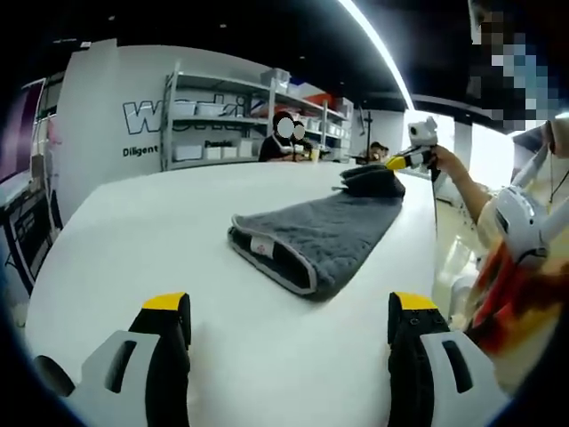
### Give me the depth of the point at (191, 164).
(A) 209.9cm
(B) 408.3cm
(C) 107.9cm
(D) 794.5cm
(A) 209.9cm

### How do the point at (137, 156) and the point at (316, 306) compare, which is closer to the camera?
(A) the point at (316, 306)
(B) the point at (137, 156)
(A) the point at (316, 306)

### distance camera the point at (308, 297)
(A) 15.9cm
(B) 30.7cm
(A) 15.9cm

### Depth check: is the point at (321, 87) in front of the point at (223, 222) from the camera's point of view?
(A) Yes
(B) No
(B) No

